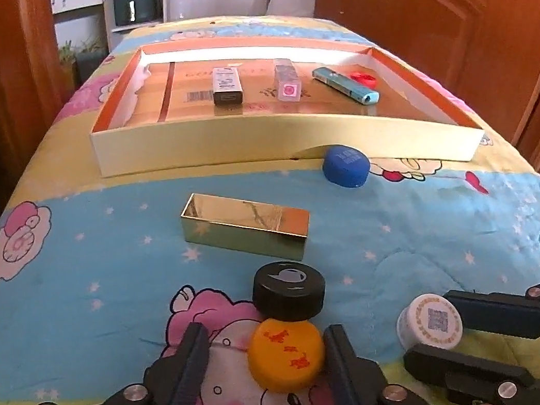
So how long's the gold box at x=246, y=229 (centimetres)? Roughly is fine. around 6 centimetres
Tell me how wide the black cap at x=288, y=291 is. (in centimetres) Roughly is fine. around 3 centimetres
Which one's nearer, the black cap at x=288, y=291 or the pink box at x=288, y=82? the black cap
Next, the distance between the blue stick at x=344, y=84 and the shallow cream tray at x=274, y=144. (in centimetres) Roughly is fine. around 15 centimetres
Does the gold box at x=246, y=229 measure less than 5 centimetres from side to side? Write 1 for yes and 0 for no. 1
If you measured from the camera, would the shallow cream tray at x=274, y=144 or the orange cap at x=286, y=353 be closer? the orange cap
